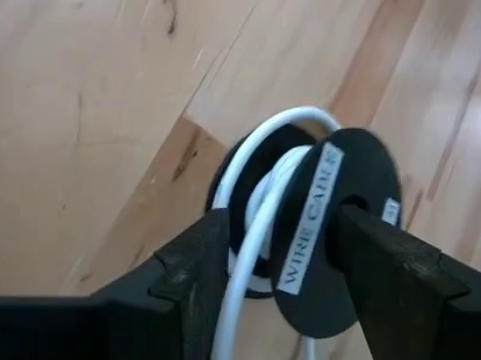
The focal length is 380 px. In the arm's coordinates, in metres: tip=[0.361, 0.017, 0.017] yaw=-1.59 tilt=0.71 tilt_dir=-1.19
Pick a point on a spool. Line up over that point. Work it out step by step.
Spool: at (321, 234)
Where the gripper would land: (280, 220)
Gap right in the picture: about 0.009 m
Gap up in the picture: about -0.004 m
Picture right, in the arm's axes = (cos(yaw), sin(yaw)) = (cos(-1.59), sin(-1.59)) = (-0.019, -1.000)
Picture up, in the arm's axes = (-sin(yaw), cos(yaw)) = (1.000, -0.019)
Move = gap right * picture right + gap up * picture up = 0.009 * (-0.019, -1.000) + (-0.004) * (1.000, -0.019) = (-0.004, -0.009) m
Goal = tip + move = (0.361, 0.017) + (-0.004, -0.009) = (0.357, 0.008) m
Distance to move = sqrt((-0.004)^2 + (-0.009)^2) = 0.010 m
Already lined up (within 0.02 m)? 0.010 < 0.02, so yes
